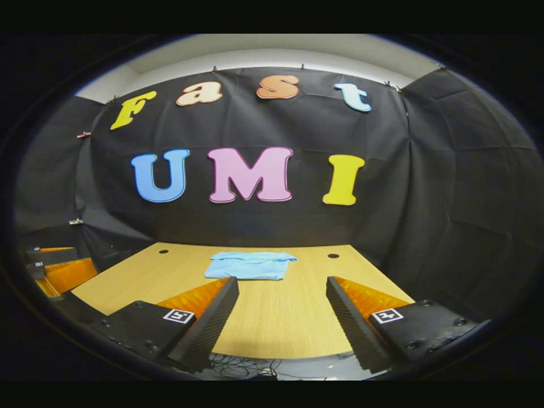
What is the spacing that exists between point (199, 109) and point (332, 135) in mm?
649

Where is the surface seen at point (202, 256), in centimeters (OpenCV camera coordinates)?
(-33.7, 28.0, 73.6)

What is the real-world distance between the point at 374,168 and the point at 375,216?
0.994 ft

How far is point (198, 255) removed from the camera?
74.3 centimetres

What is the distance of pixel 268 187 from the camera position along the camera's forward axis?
772 mm

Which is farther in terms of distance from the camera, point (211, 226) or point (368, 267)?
point (211, 226)

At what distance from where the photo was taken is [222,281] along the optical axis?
5.08 inches

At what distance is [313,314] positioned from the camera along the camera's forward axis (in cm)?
36.9

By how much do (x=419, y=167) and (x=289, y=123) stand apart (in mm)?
762

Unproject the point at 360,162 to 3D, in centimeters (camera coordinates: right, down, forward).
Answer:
(43.3, -24.5, 74.3)

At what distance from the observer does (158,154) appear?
0.643 meters

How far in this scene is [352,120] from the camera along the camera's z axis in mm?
674

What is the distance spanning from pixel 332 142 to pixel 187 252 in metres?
0.938

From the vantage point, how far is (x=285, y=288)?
1.693 feet

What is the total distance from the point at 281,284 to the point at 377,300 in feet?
1.721

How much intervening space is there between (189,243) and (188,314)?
911 mm

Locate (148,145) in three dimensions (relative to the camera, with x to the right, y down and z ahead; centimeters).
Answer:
(-59.4, -33.6, 59.0)

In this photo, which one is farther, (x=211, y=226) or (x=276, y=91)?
(x=211, y=226)

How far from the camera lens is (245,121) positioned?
66.8cm

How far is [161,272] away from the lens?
21.22 inches
